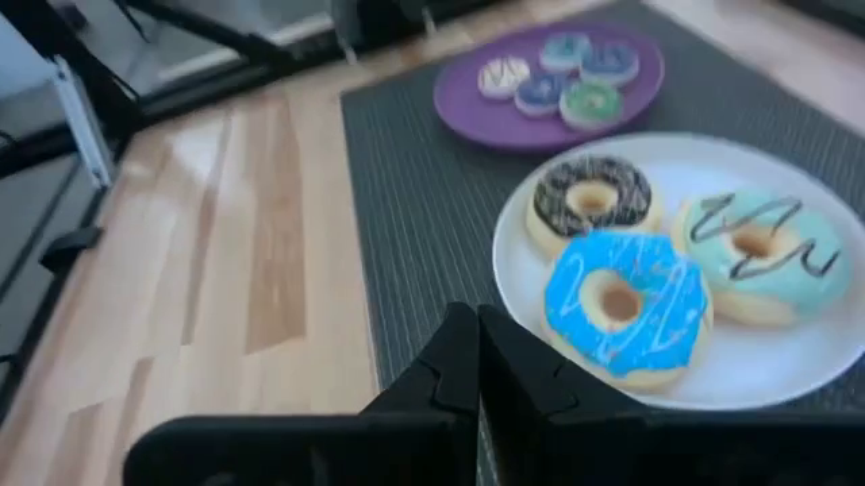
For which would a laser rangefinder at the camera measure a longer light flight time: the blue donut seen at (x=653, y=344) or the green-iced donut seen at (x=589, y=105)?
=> The green-iced donut.
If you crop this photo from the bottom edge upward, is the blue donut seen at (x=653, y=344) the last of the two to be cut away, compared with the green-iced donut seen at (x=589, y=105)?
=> No.
